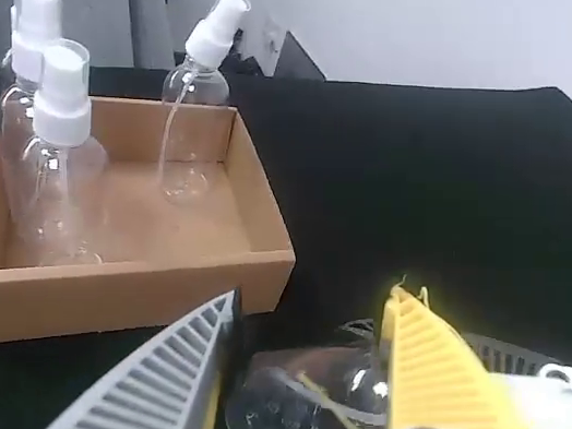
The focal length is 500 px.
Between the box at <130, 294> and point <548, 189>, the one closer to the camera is the box at <130, 294>.
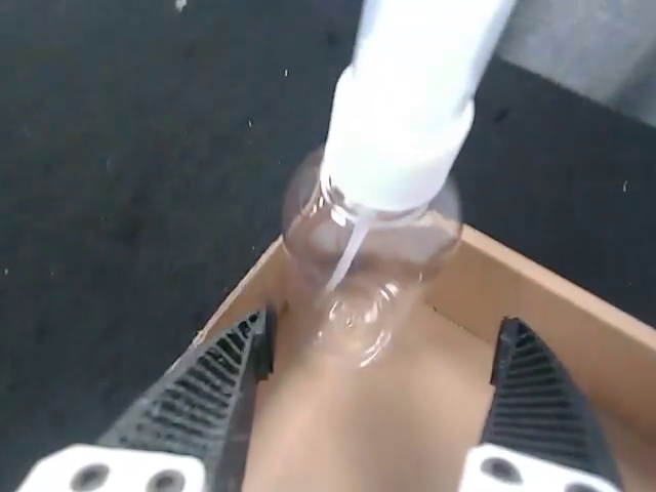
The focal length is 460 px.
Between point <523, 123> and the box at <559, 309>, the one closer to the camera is the box at <559, 309>.
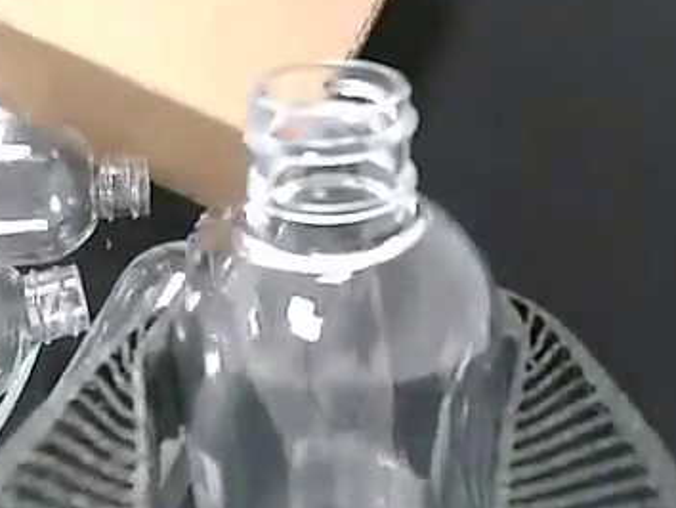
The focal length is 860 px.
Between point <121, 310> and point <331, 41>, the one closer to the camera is point <121, 310>.
